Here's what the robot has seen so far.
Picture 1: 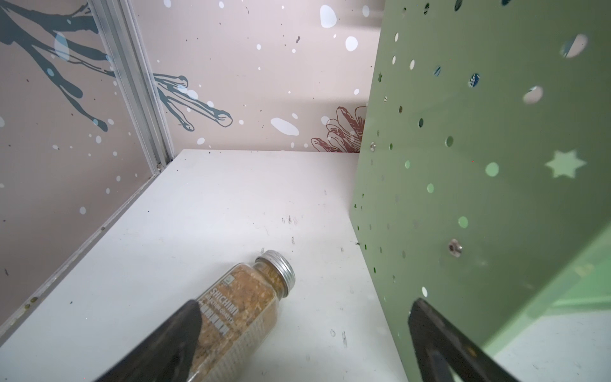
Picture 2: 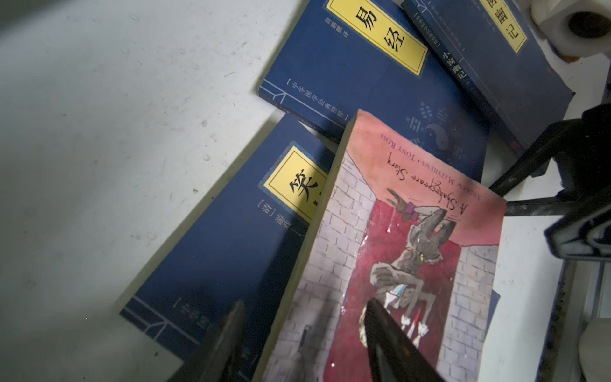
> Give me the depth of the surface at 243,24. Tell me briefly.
Estimated at 16.0 centimetres.
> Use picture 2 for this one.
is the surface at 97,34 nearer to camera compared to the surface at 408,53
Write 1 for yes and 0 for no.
1
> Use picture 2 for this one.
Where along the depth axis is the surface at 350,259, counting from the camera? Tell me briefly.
Roughly 11.6 centimetres from the viewpoint.
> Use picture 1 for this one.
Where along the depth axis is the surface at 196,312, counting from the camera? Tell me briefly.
9.2 centimetres or so.
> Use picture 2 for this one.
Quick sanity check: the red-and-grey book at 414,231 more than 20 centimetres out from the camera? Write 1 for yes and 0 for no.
0
